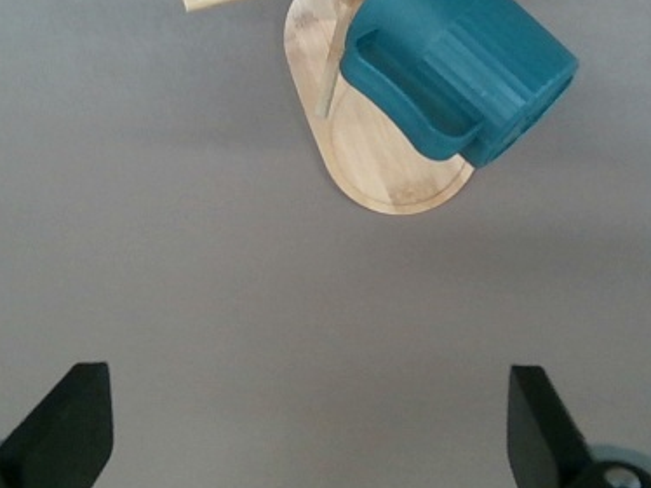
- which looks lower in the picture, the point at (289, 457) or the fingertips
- The point at (289, 457).
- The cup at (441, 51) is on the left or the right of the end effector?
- Right.
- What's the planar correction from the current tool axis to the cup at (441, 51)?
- 2.1in to the right / 3.7in up.
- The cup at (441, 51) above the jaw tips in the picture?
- Yes.
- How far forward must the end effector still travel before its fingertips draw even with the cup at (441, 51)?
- 6.4in.
